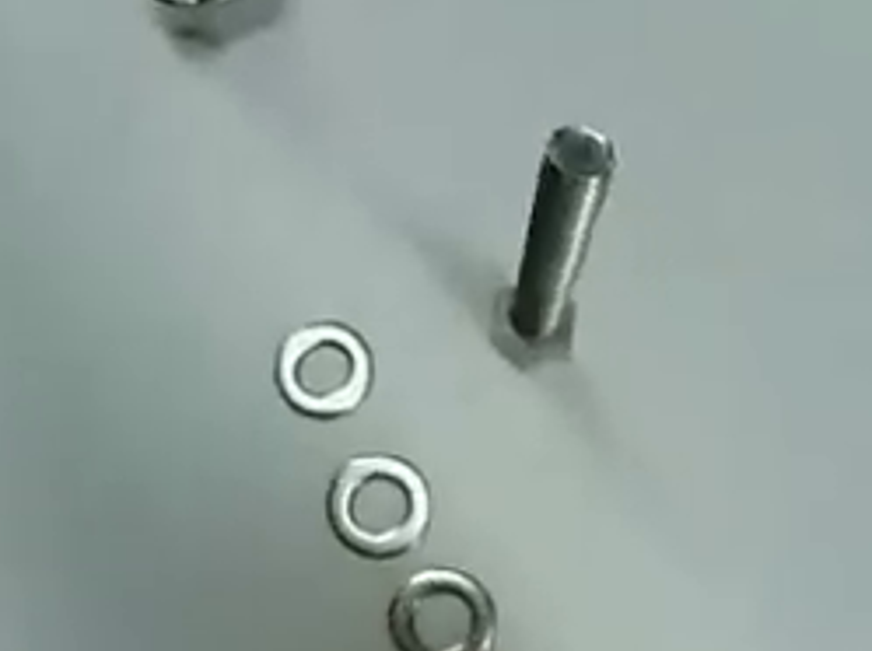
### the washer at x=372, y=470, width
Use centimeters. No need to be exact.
2 cm

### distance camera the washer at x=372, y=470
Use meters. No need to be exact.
0.14 m

